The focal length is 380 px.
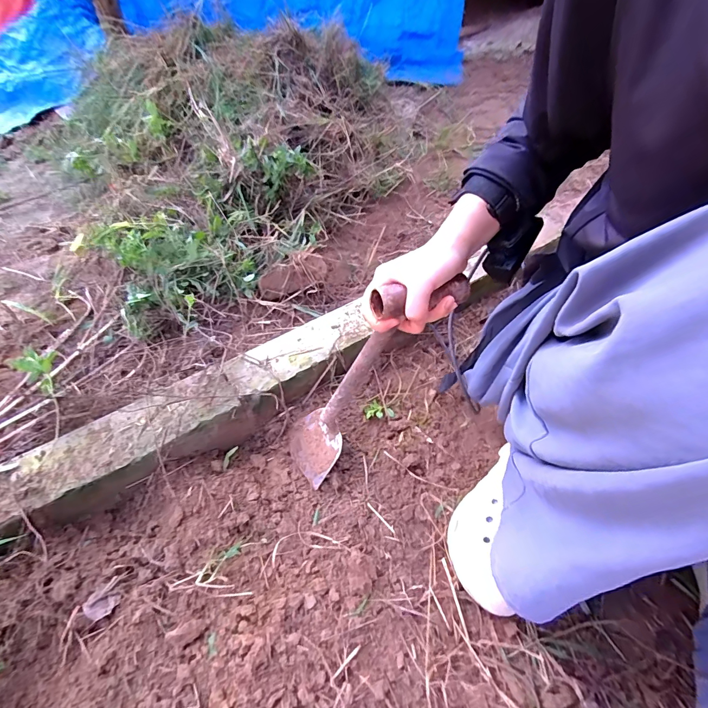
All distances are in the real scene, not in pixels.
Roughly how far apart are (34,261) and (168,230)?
0.447 m

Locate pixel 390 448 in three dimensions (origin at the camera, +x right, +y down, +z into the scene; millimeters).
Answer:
(49, 127, 517)

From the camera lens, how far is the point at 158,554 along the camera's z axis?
0.414 m

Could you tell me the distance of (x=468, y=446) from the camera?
20.70 inches

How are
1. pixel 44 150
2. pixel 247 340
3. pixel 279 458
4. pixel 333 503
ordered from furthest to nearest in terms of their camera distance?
pixel 44 150 > pixel 247 340 > pixel 279 458 > pixel 333 503

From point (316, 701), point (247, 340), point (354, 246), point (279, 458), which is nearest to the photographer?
point (316, 701)

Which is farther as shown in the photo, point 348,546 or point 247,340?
point 247,340

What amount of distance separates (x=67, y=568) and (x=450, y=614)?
1.335 feet

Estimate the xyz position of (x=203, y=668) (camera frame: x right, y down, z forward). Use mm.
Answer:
(-140, 293, 357)

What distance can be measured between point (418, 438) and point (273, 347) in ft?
0.806

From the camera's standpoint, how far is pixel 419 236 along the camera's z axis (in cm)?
85.0

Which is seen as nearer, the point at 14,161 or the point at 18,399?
the point at 18,399

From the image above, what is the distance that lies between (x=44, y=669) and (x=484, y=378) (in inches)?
20.19

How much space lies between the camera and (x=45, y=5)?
4.656 feet

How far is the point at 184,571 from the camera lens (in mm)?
410

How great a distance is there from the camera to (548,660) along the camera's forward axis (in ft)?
1.189

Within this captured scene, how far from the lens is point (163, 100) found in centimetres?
96.1

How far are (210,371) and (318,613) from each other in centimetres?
32.1

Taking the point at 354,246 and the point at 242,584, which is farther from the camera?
the point at 354,246

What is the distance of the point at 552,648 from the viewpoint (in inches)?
14.58

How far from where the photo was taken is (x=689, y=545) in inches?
5.43

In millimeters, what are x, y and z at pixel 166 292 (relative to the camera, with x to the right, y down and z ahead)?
(-309, -102, 633)

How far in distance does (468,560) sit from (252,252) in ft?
1.961
